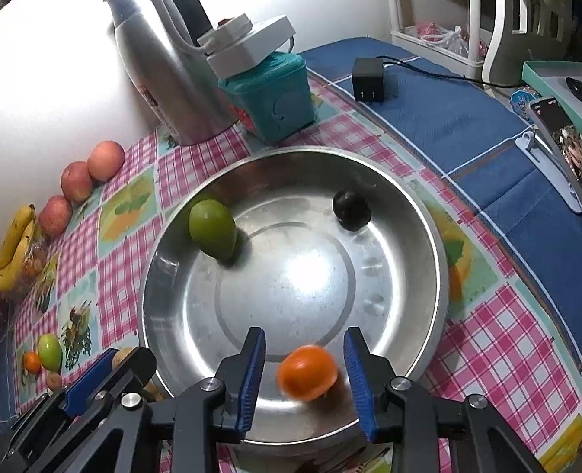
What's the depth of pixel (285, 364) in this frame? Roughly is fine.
14 cm.

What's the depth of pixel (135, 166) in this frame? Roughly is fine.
37 cm.

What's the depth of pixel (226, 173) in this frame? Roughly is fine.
24 cm.

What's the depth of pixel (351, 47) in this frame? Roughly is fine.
41 cm.

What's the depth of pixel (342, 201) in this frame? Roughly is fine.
20 cm.

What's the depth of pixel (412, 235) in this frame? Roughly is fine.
17 cm.

